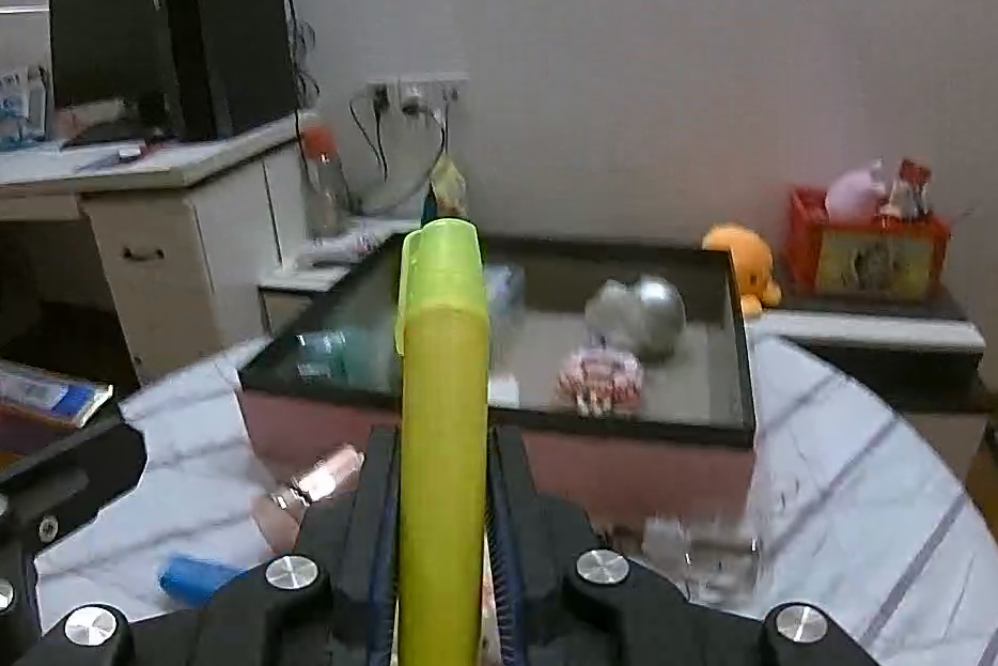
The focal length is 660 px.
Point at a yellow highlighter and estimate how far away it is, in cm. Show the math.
Position in the image: (438, 323)
Opposite edges: (400, 479), (484, 479)
Size in the image = 484 - 400 = 84 px
Physical size ≈ 1.4 cm
Depth = focal length × physical size / size in the image = 660 × 1.4 / 84 = 11.0 cm
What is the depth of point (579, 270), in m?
0.51
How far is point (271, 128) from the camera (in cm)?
137.6
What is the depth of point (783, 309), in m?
1.11
